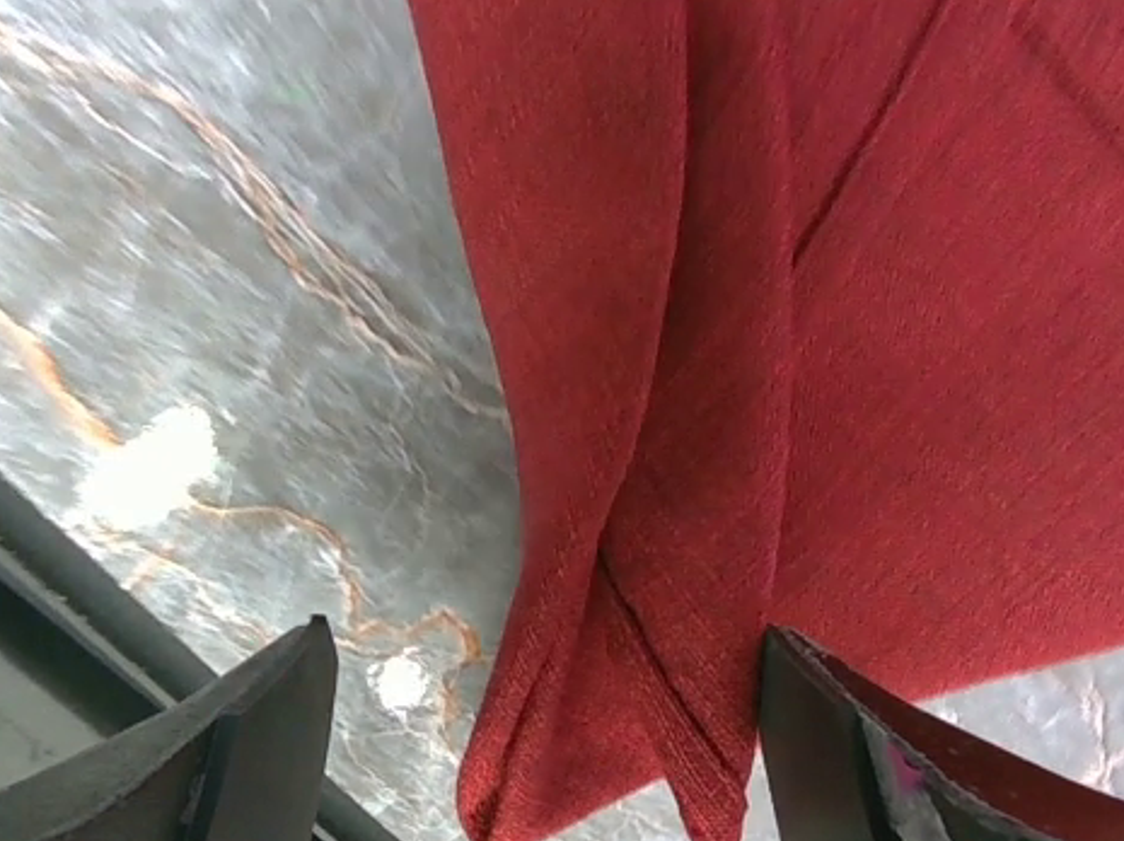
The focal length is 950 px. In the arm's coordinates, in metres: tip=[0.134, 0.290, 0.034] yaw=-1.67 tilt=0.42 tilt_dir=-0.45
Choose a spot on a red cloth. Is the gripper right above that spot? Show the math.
Red cloth: at (900, 257)
Spot straight below the gripper: (541, 641)
Offset right in the image ≈ 0.061 m
Offset up in the image ≈ 0.054 m
Image right, in the arm's axes = (cos(yaw), sin(yaw)) = (cos(-1.67), sin(-1.67)) = (-0.099, -0.995)
Image up, in the arm's axes = (-sin(yaw), cos(yaw)) = (0.995, -0.099)
Move = offset right × image right + offset up × image up = 0.061 × (-0.099, -0.995) + 0.054 × (0.995, -0.099) = (0.048, -0.066) m
Target = tip + move = (0.134, 0.290) + (0.048, -0.066) = (0.182, 0.224) m
Distance to move = √(0.048² + (-0.066)²) = 0.082 m
Lined up (within 0.02 m)? 0.082 ≥ 0.02, so no
